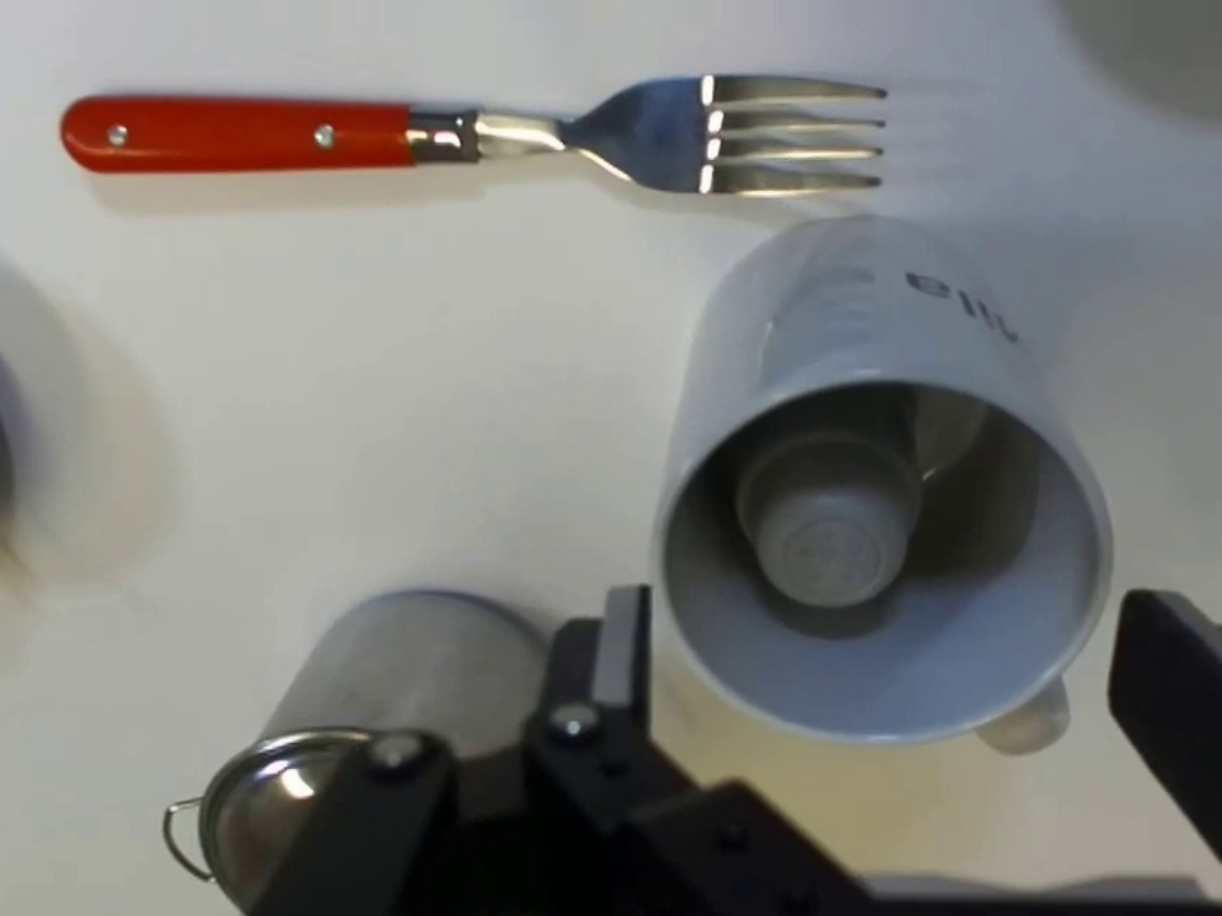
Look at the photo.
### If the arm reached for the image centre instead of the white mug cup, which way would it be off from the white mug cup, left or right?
left

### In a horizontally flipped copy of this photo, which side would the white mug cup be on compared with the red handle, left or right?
left

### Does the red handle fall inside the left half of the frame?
yes

